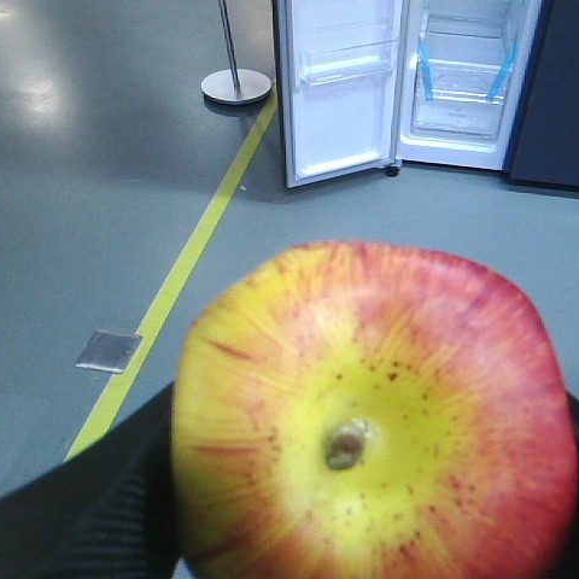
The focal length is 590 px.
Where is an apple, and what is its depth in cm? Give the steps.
Location: (373, 427)
Endpoints: (174, 410), (568, 410)
Size in pixels = 568 - 174 = 394 px
Real size: about 6.1 cm
Distance from the camera = focal length * real size / size in pixels = 590 * 6.1 / 394 = 9.1 cm
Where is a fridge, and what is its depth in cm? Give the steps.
Location: (389, 83)
Endpoints: (279, 93), (520, 93)
Size in pixels = 520 - 279 = 241 px
Real size: about 75.2 cm
Distance from the camera = focal length * real size / size in pixels = 590 * 75.2 / 241 = 184.1 cm
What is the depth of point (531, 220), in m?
1.87
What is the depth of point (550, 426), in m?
0.09
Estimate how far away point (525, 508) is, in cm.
8.6
